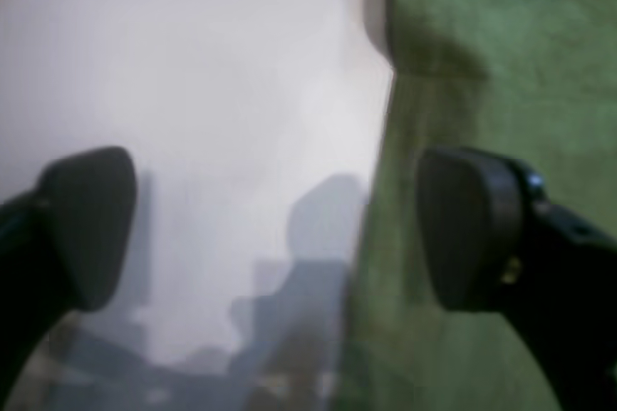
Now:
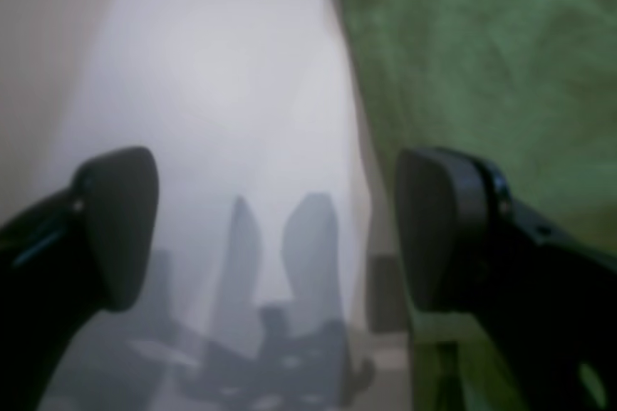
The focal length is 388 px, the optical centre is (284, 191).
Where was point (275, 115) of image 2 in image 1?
[181, 234]
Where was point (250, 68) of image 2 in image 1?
[155, 173]
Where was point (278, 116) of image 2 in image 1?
[185, 236]
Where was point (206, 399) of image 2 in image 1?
out of view
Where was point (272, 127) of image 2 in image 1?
[175, 250]
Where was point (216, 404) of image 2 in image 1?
out of view
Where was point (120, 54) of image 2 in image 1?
out of view
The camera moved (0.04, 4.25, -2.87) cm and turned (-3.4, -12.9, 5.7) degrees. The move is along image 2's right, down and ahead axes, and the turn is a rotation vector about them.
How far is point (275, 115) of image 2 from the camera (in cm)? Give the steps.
In image 1: (181, 234)
Lens distortion: small
Without the rotation = (181, 234) rotated by (3.4, 12.9, -5.7) degrees = (274, 215)
Parallax in y = 215 - 115 = 100 px
Pixels from centre = 215 - 191 = 24 px
Depth = (focal length * move down - pixels from centre * move ahead) / parallax = (388 * 4.25 - 24 * (-2.87)) / 100 = (1649 - (-68.88)) / 100 = 1717.88 / 100 = 17.2 cm
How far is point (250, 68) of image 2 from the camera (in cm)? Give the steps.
In image 1: (155, 173)
Lens distortion: small
Without the rotation = (155, 173) rotated by (3.4, 12.9, -5.7) degrees = (244, 159)
Parallax in y = 159 - 68 = 91 px
Pixels from centre = 159 - 191 = -32 px
Depth = (focal length * move down - pixels from centre * move ahead) / parallax = (388 * 4.25 - (-32) * (-2.87)) / 91 = (1649 - 91.84) / 91 = 1557.16 / 91 = 17.1 cm
